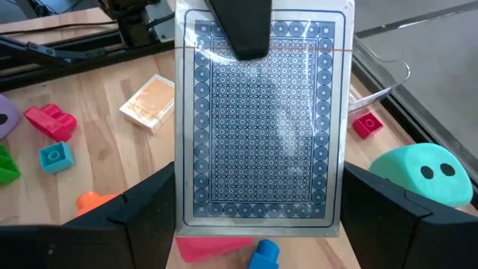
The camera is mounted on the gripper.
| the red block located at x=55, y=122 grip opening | 4 centimeters |
